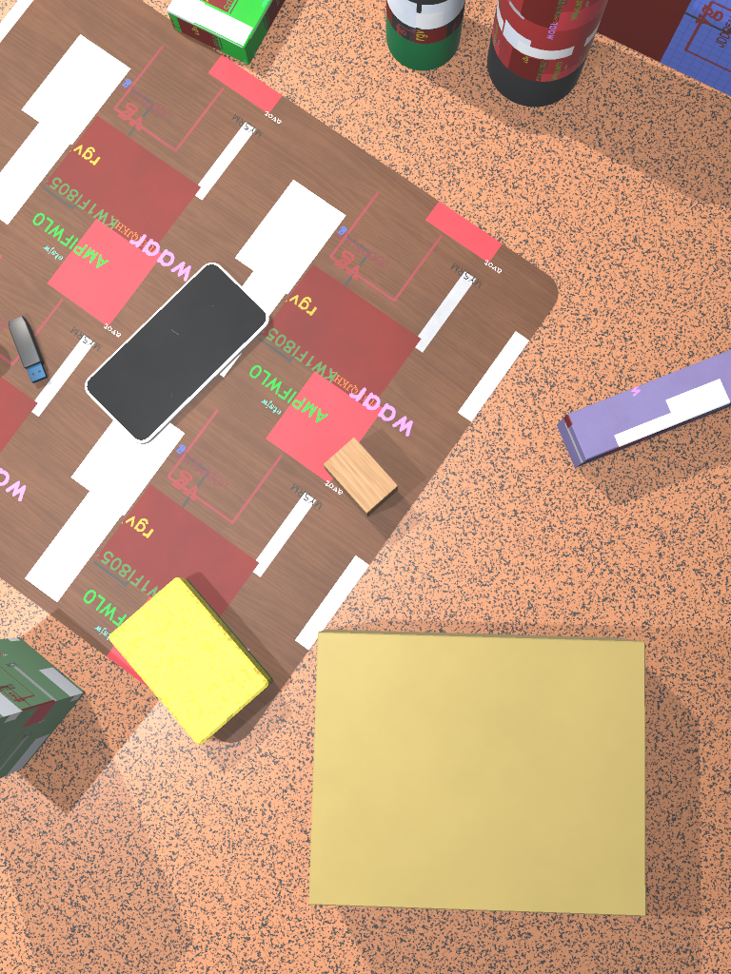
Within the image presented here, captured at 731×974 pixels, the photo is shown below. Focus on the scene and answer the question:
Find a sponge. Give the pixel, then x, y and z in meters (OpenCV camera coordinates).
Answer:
(190, 659), at (-0.126, 0.125, 0.737)

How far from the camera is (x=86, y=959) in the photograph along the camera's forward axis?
2.449 ft

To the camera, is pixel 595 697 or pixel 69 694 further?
pixel 69 694

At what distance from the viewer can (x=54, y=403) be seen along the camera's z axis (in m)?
0.793

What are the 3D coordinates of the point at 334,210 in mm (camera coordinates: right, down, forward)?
(-24, -219, 806)

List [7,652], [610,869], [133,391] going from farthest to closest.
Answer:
[133,391] → [7,652] → [610,869]

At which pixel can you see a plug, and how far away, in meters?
(28, 348), 0.787 meters

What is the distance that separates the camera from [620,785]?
67.6cm

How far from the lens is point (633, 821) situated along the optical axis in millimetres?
673

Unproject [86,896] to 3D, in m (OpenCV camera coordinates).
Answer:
(-0.206, 0.302, 0.751)

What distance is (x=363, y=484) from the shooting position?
0.747 m

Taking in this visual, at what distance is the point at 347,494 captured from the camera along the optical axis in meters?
0.767

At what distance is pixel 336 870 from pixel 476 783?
0.109 meters

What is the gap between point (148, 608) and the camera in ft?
2.432

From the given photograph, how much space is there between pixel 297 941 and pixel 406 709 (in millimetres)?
208

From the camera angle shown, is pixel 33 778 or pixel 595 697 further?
pixel 33 778

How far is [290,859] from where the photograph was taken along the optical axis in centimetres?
75.2

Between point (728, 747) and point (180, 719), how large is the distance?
0.403m

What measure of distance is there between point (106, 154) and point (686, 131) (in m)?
0.462
